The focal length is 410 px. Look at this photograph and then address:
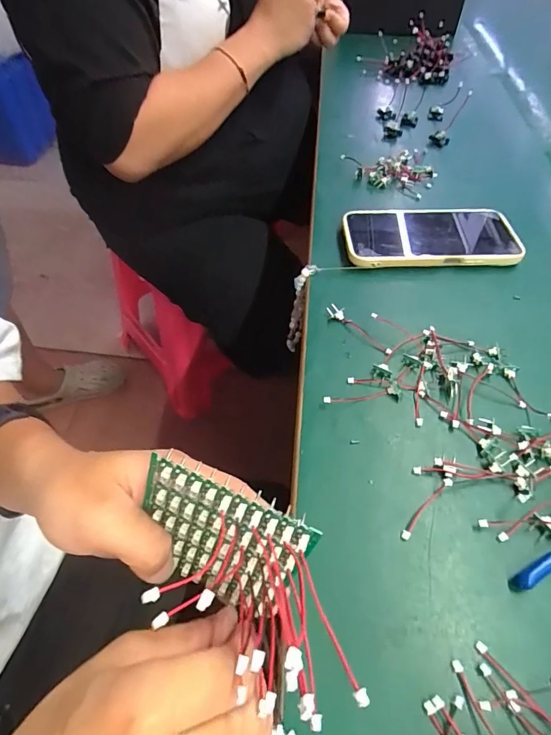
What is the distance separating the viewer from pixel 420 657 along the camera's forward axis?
23.2 centimetres

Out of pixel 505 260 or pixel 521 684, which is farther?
pixel 505 260

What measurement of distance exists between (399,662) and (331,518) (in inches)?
3.07

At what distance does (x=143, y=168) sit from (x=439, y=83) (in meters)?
0.544

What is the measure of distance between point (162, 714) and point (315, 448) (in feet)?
0.574

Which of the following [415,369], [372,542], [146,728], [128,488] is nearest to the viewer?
[146,728]

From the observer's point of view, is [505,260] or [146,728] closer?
[146,728]

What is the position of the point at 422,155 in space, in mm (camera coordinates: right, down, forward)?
(199, -289, 557)

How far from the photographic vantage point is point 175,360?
100.6 cm

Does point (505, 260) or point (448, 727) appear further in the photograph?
point (505, 260)

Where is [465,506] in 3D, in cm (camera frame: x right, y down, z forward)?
(12.3, 8.9, 27.9)

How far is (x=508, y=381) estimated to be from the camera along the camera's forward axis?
0.334 meters

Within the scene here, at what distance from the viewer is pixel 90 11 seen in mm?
426

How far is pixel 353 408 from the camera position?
1.037 ft

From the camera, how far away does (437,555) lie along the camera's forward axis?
261 millimetres

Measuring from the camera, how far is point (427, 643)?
9.28 inches

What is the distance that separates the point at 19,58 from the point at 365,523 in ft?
7.045

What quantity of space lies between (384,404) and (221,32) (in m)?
0.514

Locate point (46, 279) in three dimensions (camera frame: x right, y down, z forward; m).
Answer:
(-0.801, -0.308, 1.406)

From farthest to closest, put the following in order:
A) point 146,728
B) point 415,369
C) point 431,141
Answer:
1. point 431,141
2. point 415,369
3. point 146,728

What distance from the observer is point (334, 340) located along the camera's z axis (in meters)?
0.357

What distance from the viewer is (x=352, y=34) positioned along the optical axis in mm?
818

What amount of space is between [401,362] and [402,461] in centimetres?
8.3
